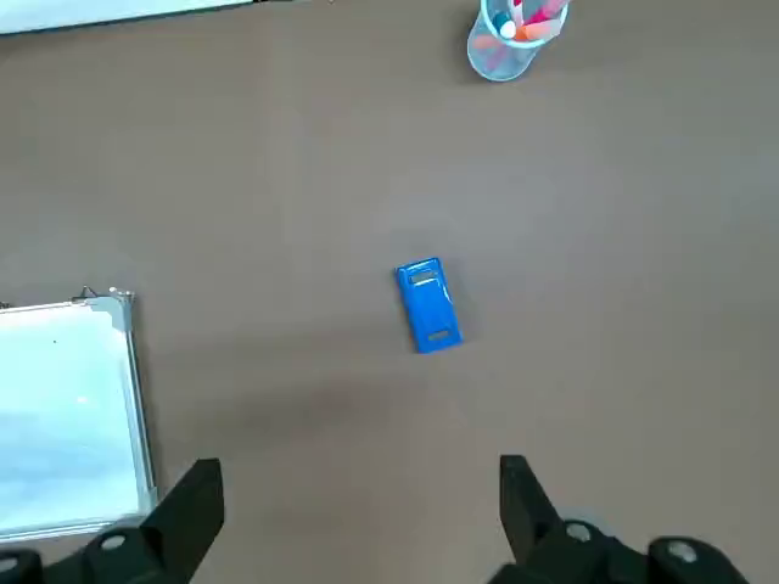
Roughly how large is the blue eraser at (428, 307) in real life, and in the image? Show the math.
Real span ≈ 10.7 cm
Edges: (416, 262), (440, 349)
Apparent span = √((440 - 416)² + (349 - 262)²) = 90 px
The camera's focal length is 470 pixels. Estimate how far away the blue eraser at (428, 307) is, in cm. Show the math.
Distance from the camera = focal length · real span / apparent span = 470 · 10.7 / 90 = 55.9 cm
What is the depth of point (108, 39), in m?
0.57
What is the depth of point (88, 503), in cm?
59.2
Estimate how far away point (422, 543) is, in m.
0.61
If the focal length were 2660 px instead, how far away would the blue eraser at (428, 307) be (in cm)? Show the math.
Distance from the camera = focal length · real span / apparent span = 2660 · 10.7 / 90 = 316.2 cm
